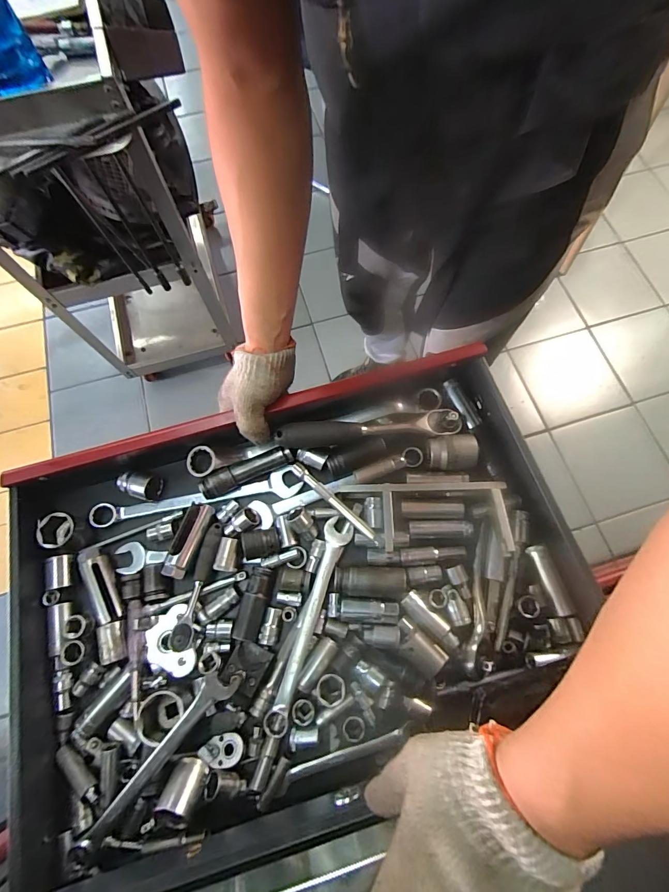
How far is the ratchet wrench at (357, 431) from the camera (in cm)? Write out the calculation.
Edges: (273, 440), (461, 420)
Physical span across the line of sight ≈ 24.5 cm
Apparent span = √((461 - 273)² + (440 - 420)²) = 189 px
Focal length ≈ 380 px
Depth = focal length · physical span / apparent span = 380 · 24.5 / 189 = 49.3 cm
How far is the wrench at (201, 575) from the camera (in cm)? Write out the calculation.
Edges: (219, 525), (176, 652)
Physical span across the line of sight ≈ 15.6 cm
Apparent span = √((219 - 176)² + (652 - 525)²) = 134 px
Depth = focal length · physical span / apparent span = 380 · 15.6 / 134 = 44.2 cm
